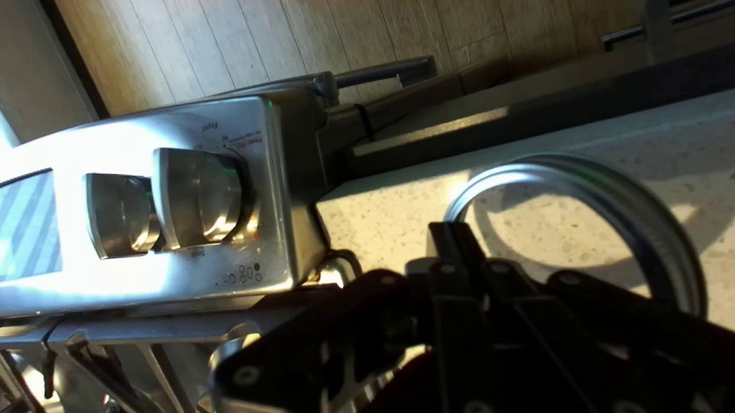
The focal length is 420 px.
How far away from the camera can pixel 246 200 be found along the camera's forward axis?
23.1 centimetres

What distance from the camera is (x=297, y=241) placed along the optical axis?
222 millimetres

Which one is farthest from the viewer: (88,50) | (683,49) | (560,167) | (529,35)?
(88,50)

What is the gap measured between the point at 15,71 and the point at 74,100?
0.651ft

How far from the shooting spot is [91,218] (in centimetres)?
24.6

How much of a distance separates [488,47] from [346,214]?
960 millimetres

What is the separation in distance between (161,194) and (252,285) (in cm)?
6.6

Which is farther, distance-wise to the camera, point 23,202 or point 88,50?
point 88,50

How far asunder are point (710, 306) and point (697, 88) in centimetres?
8.8

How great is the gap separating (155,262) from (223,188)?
0.091 meters

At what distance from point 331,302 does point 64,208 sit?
31.7 centimetres

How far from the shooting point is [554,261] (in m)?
0.190

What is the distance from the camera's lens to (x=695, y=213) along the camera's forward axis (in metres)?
0.161

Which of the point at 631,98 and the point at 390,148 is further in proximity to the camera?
the point at 390,148

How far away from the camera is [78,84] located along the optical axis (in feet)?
5.430

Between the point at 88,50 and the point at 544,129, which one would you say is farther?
the point at 88,50

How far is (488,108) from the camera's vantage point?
0.231 m

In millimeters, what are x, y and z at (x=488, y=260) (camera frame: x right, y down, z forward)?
(38, 17, 135)

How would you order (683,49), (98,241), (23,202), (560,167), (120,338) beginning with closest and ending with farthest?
1. (560,167)
2. (683,49)
3. (98,241)
4. (120,338)
5. (23,202)

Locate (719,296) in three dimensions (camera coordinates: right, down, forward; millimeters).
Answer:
(138, 35, 167)

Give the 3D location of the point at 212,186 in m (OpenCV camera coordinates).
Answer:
(-0.084, -0.012, 0.223)

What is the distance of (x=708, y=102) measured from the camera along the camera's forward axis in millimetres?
160

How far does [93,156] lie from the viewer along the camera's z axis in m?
0.307
